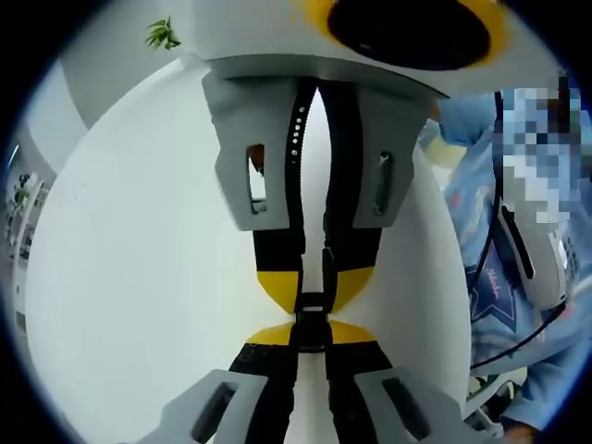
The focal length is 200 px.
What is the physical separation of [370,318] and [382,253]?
0.055 metres

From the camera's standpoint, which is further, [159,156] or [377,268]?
[159,156]

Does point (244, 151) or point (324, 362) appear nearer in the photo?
point (244, 151)

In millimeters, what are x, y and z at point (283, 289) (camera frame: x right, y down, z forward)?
(-11, 30, 101)

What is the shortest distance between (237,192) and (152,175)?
0.216 m

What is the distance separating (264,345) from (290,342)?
0.044ft

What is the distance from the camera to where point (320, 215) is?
16.9 centimetres

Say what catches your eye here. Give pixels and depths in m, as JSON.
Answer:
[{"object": "black plastic buckle", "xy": [313, 324], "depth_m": 0.122}, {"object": "white table", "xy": [139, 277], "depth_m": 0.133}]

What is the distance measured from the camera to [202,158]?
198 millimetres

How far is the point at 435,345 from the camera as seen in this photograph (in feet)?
0.390

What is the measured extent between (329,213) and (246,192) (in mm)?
41

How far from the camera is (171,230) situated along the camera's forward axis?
0.156 m

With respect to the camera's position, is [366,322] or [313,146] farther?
[313,146]

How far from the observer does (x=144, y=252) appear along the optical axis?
144 mm

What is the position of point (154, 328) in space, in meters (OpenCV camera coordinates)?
(-0.129, 0.082, 0.115)

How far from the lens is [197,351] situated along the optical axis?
0.113m

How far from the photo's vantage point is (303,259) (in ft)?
0.494

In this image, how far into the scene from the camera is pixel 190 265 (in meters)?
0.143
